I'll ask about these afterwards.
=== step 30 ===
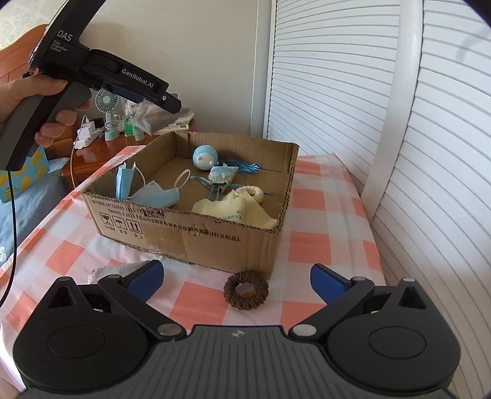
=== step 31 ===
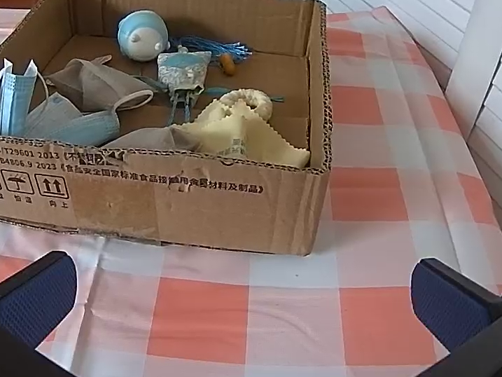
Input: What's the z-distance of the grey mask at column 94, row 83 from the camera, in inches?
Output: I'd say 15.5 inches.
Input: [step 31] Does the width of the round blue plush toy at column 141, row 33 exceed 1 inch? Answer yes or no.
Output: yes
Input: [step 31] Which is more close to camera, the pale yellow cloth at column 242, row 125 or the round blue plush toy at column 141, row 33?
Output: The closer one is the pale yellow cloth.
